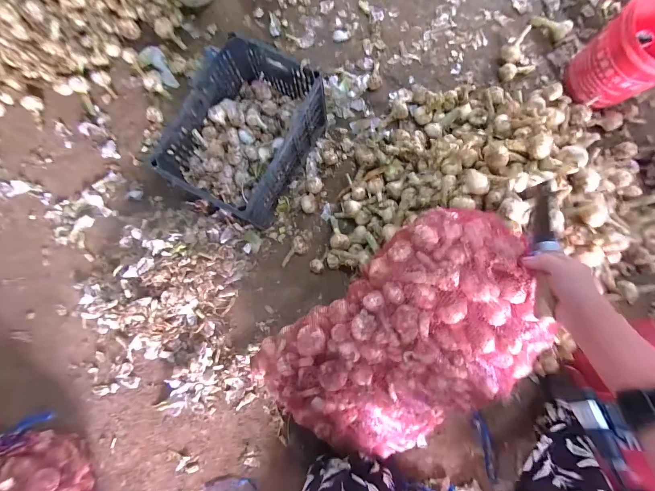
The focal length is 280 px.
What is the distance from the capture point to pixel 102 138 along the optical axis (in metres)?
0.909

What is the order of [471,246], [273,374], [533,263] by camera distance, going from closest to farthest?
1. [533,263]
2. [471,246]
3. [273,374]

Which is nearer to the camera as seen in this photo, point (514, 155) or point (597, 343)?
point (597, 343)

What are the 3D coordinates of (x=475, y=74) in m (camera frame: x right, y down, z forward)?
(0.481, -0.558, 0.906)

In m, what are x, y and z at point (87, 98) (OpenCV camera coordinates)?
(-0.763, -0.469, 0.885)

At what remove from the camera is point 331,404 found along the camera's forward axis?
631mm

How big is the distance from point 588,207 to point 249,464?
1.095 meters

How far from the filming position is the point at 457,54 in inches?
35.85

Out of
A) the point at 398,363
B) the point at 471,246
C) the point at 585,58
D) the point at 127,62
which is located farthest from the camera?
the point at 127,62

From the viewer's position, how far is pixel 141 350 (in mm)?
839

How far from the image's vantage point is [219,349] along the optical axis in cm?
84.9

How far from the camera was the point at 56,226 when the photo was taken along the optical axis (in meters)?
0.891

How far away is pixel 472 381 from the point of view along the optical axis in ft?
1.827

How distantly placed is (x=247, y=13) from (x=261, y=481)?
1.468 meters

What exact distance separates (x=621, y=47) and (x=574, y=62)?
0.479 ft

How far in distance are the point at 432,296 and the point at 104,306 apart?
3.033 ft

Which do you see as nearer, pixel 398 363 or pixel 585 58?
pixel 398 363

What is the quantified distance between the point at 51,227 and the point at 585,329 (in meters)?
1.333

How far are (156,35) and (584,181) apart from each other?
4.385ft

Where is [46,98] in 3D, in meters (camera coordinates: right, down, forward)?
(-0.904, -0.473, 0.896)

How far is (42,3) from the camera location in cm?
79.8

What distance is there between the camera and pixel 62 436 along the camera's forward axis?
738mm

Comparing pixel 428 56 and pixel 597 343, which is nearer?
pixel 597 343
